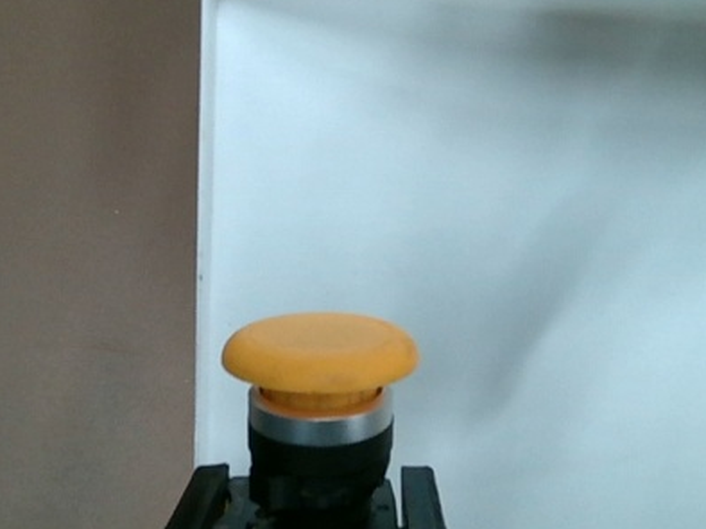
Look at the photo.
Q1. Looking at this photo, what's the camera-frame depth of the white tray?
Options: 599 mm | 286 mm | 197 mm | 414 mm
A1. 197 mm

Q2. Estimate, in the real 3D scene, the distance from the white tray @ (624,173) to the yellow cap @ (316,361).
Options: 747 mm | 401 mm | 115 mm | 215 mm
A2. 115 mm

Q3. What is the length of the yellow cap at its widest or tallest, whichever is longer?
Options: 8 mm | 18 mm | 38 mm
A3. 38 mm

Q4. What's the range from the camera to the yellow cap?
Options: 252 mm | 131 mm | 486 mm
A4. 131 mm

